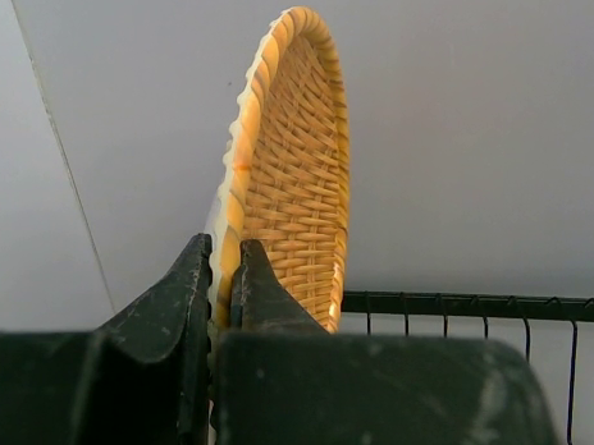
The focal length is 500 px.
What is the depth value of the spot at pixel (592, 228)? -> about 31.3 centimetres
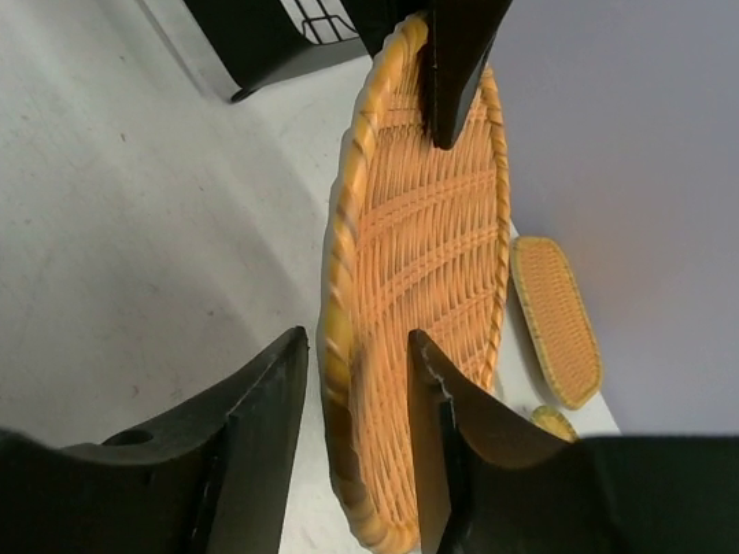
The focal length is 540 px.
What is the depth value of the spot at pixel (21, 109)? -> about 22.6 centimetres
